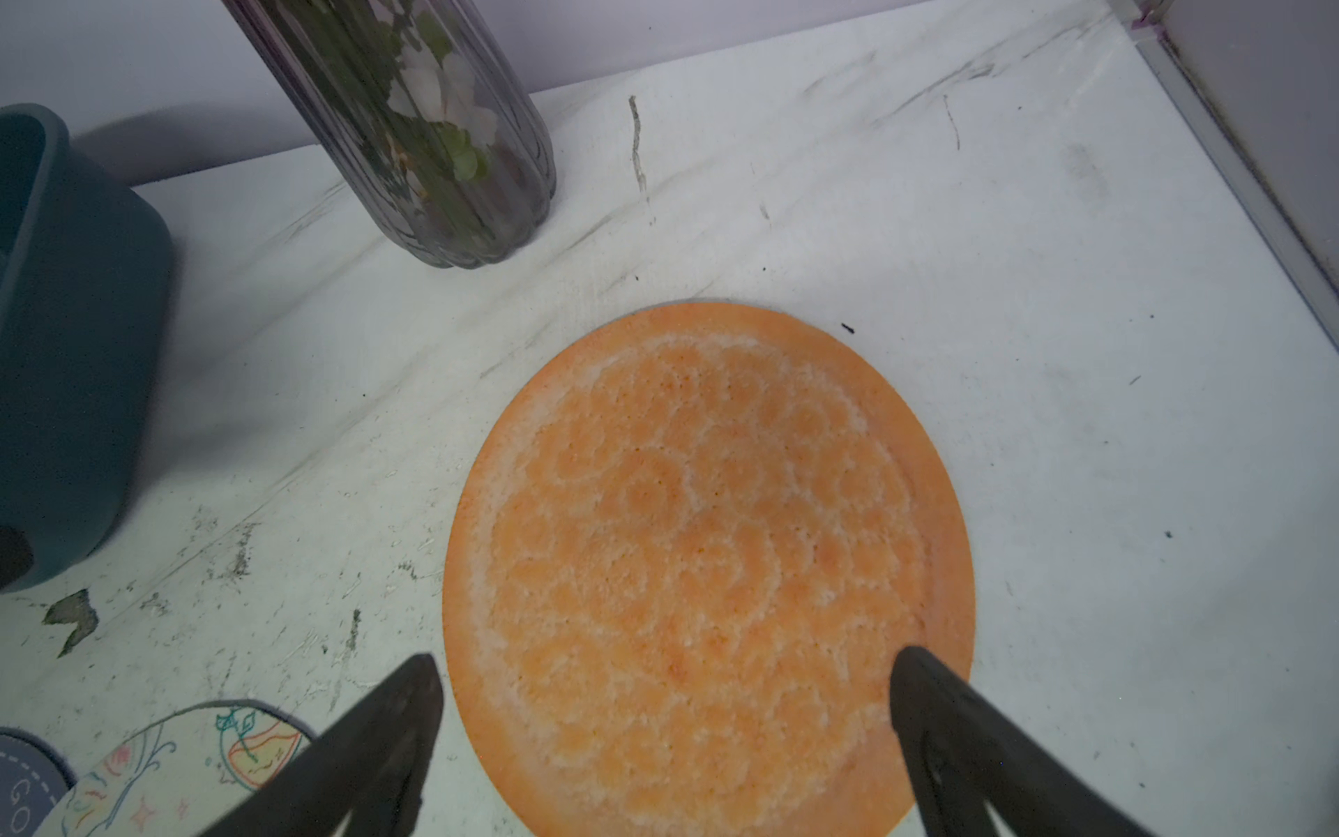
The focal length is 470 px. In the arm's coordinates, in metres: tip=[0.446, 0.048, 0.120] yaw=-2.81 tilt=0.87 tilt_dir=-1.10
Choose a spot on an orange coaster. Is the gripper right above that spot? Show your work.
Orange coaster: pixel (708, 547)
Going straight down, the gripper lands at: (703, 653)
Error right in the picture ≈ 0.004 m
Error up in the picture ≈ 0.038 m
Picture right, in the arm's axes = (cos(yaw), sin(yaw)) = (cos(-2.81), sin(-2.81)) = (-0.946, -0.326)
Picture up, in the arm's axes = (-sin(yaw), cos(yaw)) = (0.326, -0.946)
Move = error right × picture right + error up × picture up = 0.004 × (-0.946, -0.326) + 0.038 × (0.326, -0.946) = (0.009, -0.037) m
Target = tip + move = (0.446, 0.048) + (0.009, -0.037) = (0.455, 0.011) m
Distance to move = √(0.009² + (-0.037)²) = 0.038 m
Lined up (within 0.02 m)? 0.038 ≥ 0.02, so no
